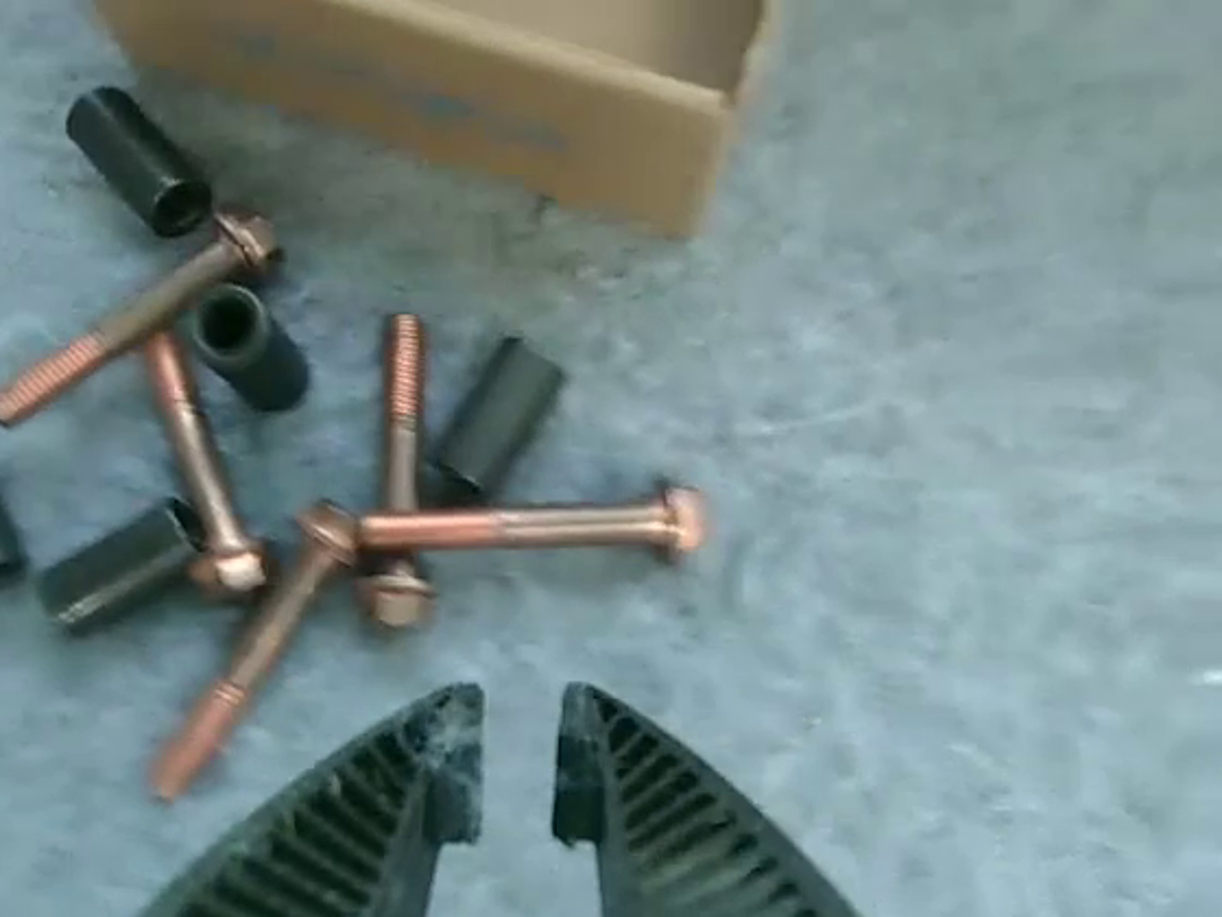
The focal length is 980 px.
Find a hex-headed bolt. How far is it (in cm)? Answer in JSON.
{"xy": [671, 522], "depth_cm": 21.2}
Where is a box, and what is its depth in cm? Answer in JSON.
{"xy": [603, 103], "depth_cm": 19.7}
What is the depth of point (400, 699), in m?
0.219
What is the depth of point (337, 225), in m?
0.242
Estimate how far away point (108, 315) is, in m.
0.223
